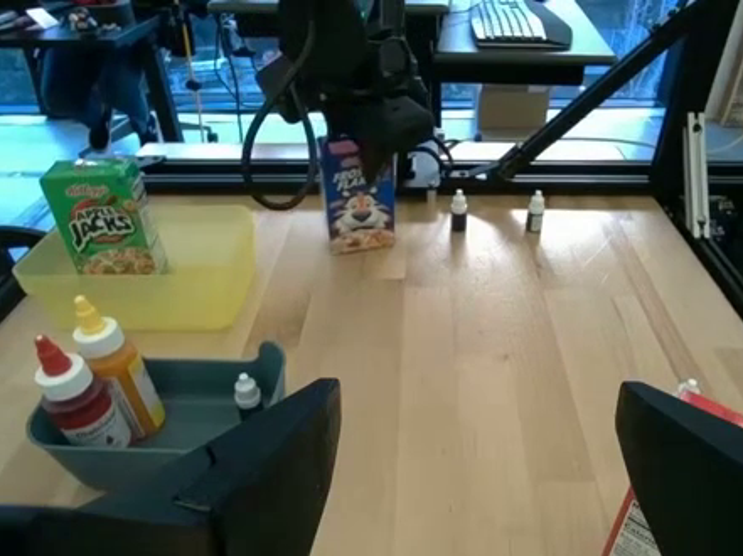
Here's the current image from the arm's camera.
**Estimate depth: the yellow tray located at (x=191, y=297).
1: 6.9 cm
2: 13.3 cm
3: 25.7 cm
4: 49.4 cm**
4

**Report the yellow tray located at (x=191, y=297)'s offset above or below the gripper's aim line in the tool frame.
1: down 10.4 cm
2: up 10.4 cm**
1

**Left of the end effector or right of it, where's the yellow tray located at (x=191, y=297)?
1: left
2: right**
1

